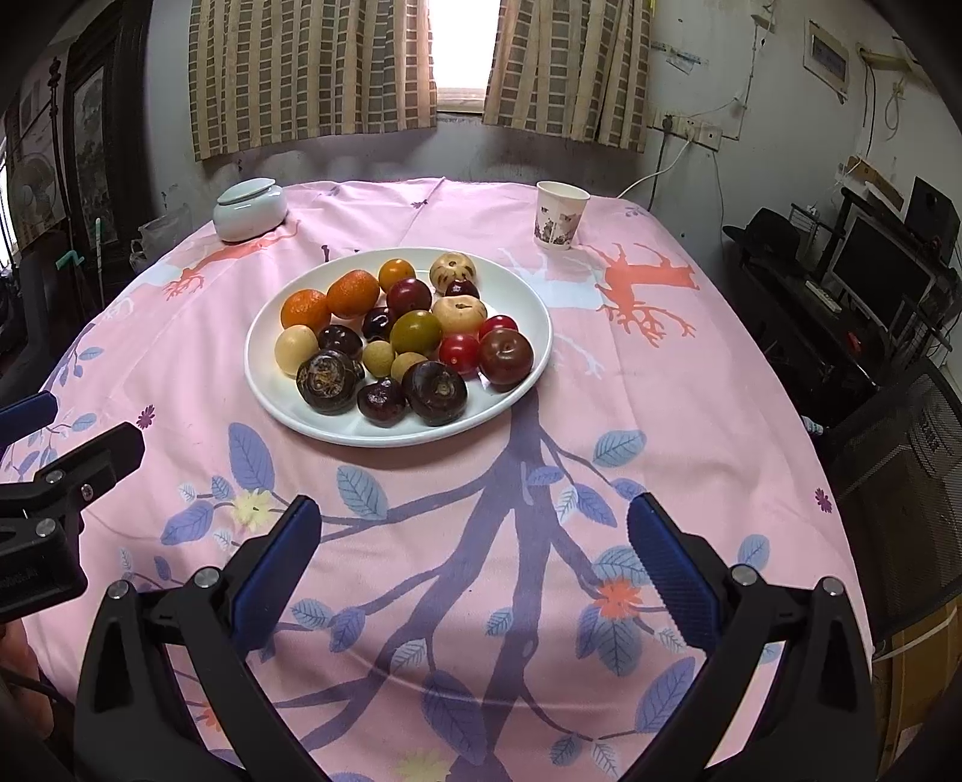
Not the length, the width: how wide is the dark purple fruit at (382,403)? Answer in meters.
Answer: About 0.031 meters across.
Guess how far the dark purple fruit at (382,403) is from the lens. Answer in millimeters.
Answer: That's 238 millimeters.
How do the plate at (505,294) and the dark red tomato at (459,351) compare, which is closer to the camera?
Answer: The dark red tomato is in front.
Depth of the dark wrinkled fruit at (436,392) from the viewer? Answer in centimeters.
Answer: I'd say 23.8 centimeters.
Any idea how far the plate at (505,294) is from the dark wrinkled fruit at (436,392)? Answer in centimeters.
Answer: My estimate is 15.2 centimeters.
